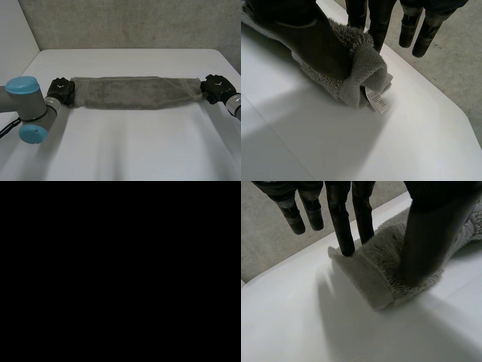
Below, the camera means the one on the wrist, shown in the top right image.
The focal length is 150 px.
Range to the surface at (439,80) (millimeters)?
Approx. 540 millimeters.
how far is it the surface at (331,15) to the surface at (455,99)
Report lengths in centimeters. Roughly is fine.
Approx. 51 centimeters.
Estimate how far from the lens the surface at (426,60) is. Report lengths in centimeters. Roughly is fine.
Approx. 54 centimeters.
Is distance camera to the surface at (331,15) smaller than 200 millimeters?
No.
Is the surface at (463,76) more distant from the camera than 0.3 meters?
Yes.
